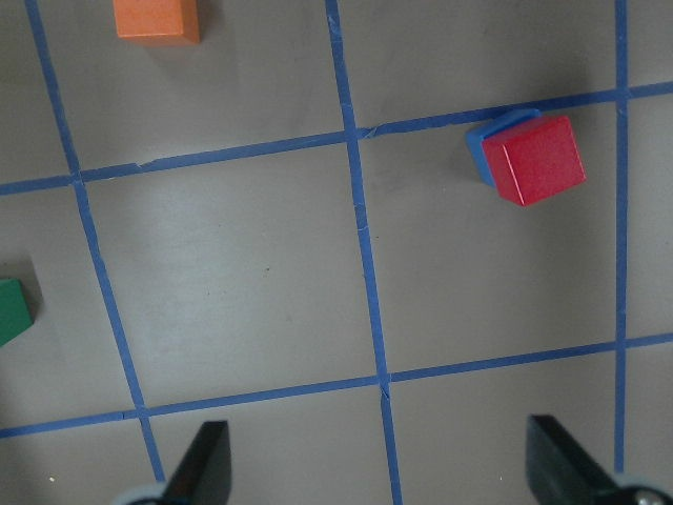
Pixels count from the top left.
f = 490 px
The blue block located at (519, 116) is positioned to the gripper's right.
The straight-line distance between the gripper tips and the green cube is 42 centimeters.
Counting only the direction the gripper points, the red block located at (533, 157) is ahead of the jaw tips by 20 centimeters.
